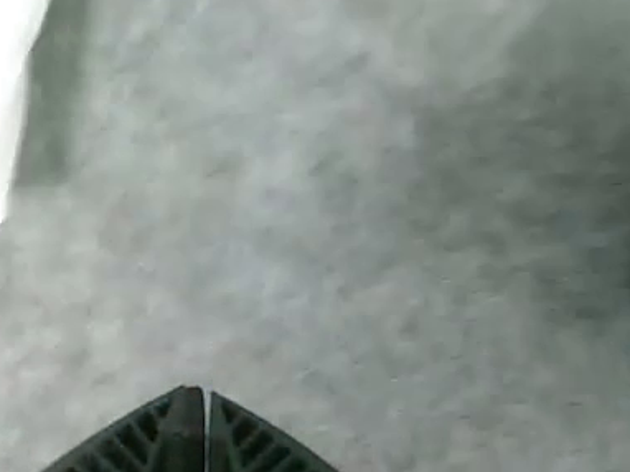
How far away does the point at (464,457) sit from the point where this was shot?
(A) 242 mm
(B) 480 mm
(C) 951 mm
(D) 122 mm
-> (A) 242 mm
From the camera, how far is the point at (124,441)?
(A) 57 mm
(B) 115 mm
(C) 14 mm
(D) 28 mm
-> (B) 115 mm
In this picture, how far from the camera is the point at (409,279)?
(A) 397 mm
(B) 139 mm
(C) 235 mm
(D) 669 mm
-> (C) 235 mm
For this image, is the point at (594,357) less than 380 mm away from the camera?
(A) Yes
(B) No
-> (A) Yes
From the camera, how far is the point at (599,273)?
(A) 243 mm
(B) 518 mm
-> (A) 243 mm
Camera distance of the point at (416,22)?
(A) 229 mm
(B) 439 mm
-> (A) 229 mm
